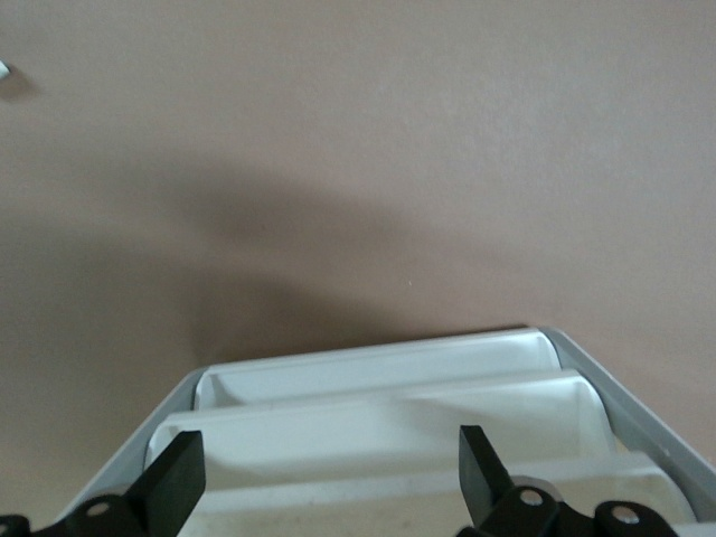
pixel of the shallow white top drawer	[380, 418]
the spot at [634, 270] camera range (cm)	31
